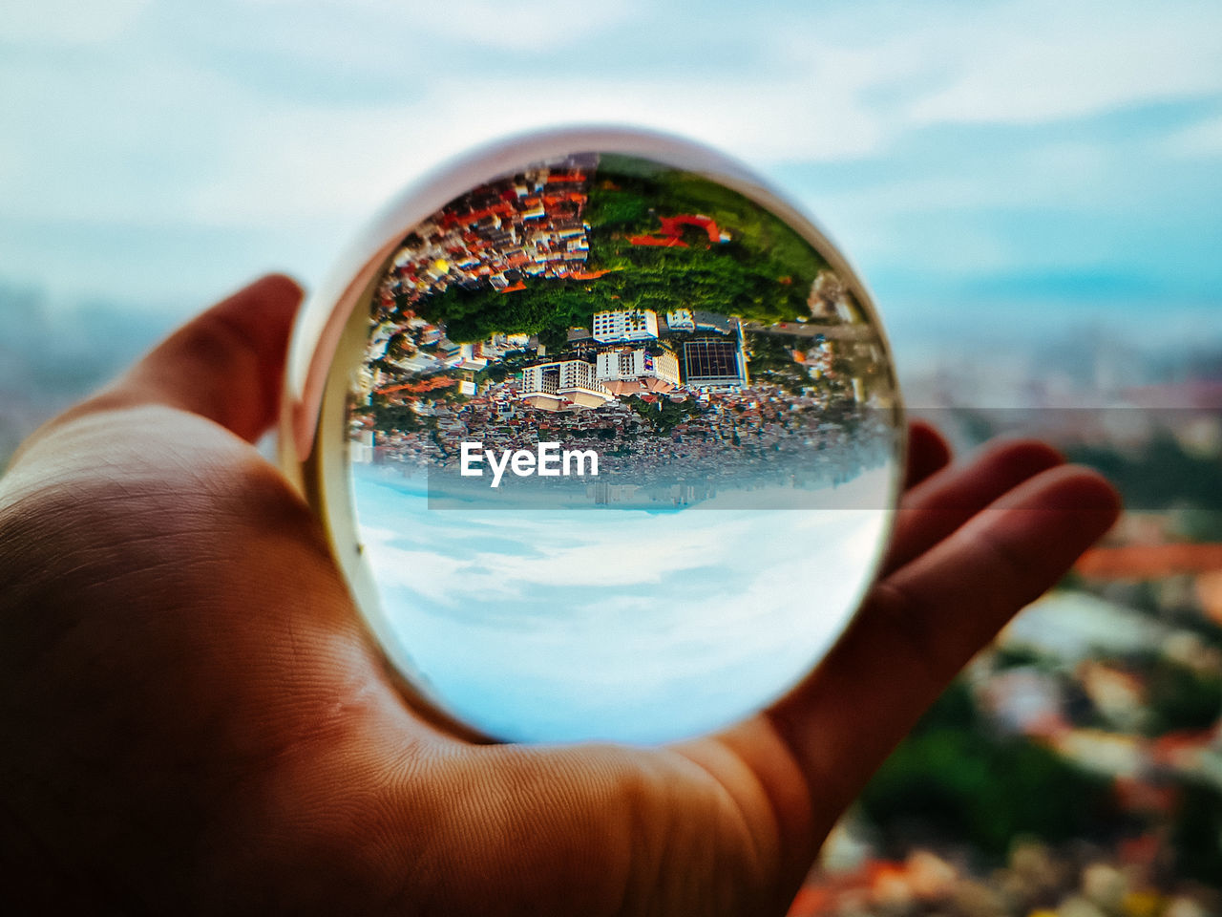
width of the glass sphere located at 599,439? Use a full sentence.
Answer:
A gripper closing on the glass sphere located at 599,439 needs an opening of about 3.1 inches.
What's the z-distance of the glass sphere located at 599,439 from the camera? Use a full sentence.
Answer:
The glass sphere located at 599,439 has a depth from the camera of 6.4 inches.
